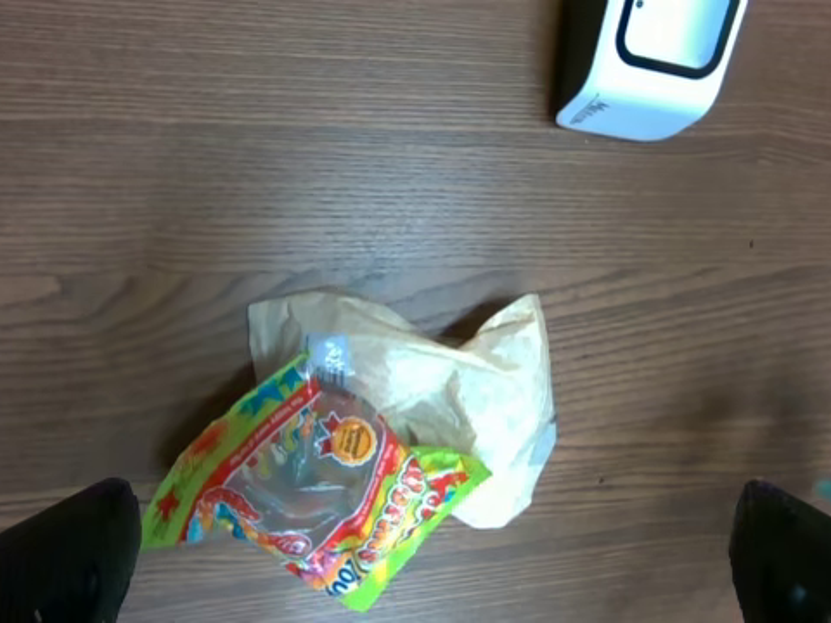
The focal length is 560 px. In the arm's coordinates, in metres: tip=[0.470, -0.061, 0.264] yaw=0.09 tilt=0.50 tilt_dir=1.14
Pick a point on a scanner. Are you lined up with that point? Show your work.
Scanner: pixel (651, 63)
Spot straight below the gripper: (320, 362)
Offset right in the image ≈ 0.191 m
Offset up in the image ≈ 0.177 m
Image right, in the arm's axes = (cos(yaw), sin(yaw)) = (cos(0.09), sin(0.09)) = (0.996, 0.090)
Image up, in the arm's axes = (-sin(yaw), cos(yaw)) = (-0.090, 0.996)
Move = offset right * image right + offset up * image up = 0.191 * (0.996, 0.090) + 0.177 * (-0.090, 0.996) = (0.174, 0.193) m
Target = tip + move = (0.470, -0.061) + (0.174, 0.193) = (0.644, 0.132) m
Length of the move = sqrt(0.174^2 + 0.193^2) = 0.260 m
Lined up (within 0.02 m)? 0.260 >= 0.02, so no
